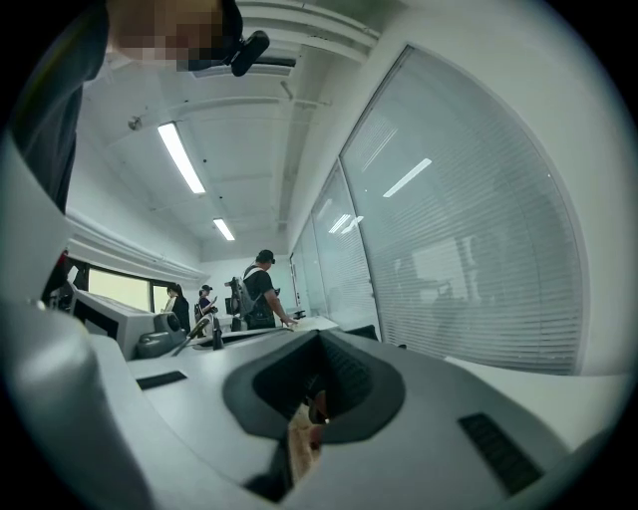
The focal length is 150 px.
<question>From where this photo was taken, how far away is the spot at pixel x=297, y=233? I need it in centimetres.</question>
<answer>317.0 cm</answer>
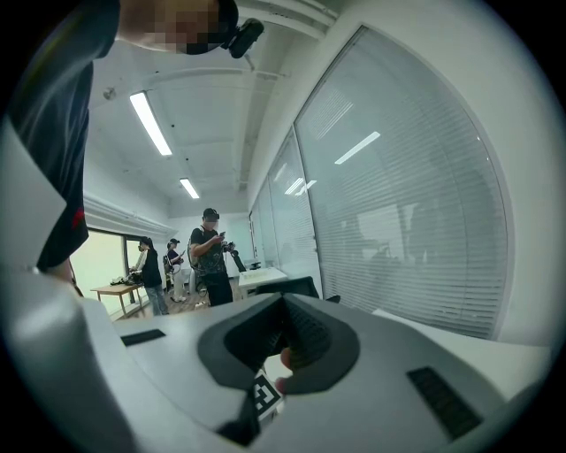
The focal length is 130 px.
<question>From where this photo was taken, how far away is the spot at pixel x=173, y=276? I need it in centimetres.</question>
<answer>277.6 cm</answer>
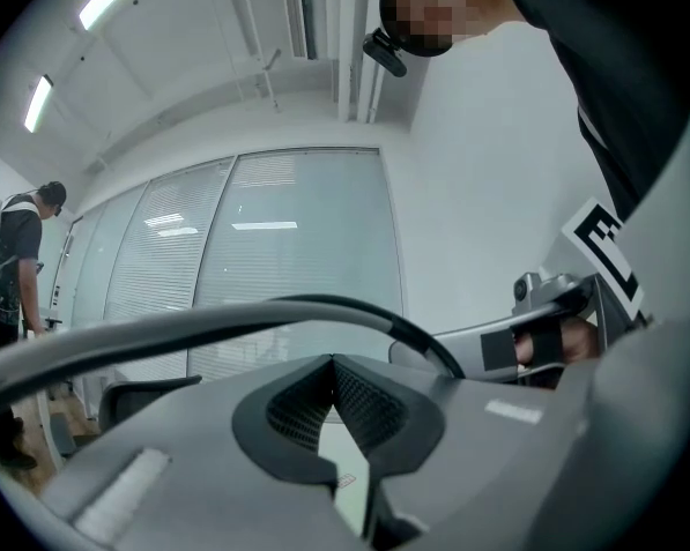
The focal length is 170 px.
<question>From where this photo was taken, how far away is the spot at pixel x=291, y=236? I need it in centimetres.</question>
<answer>86.3 cm</answer>
